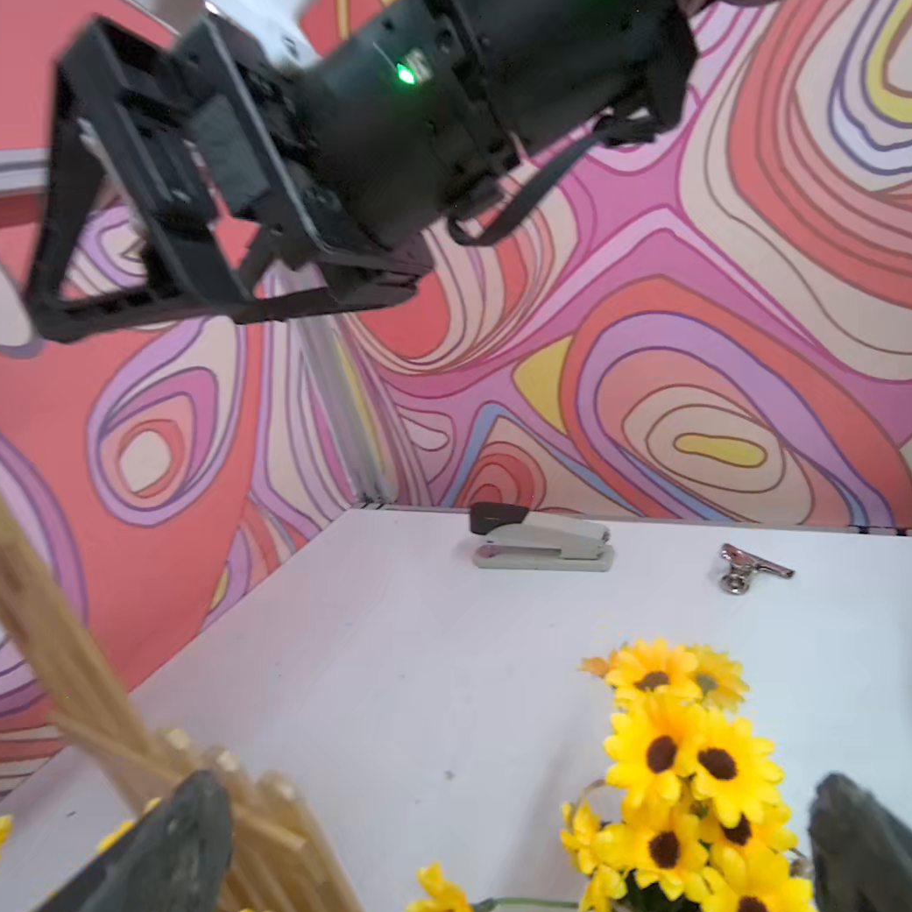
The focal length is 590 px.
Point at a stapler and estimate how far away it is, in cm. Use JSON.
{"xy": [526, 538], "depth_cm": 59.5}
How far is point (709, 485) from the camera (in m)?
0.655
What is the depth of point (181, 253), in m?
0.152
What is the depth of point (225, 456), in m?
0.729
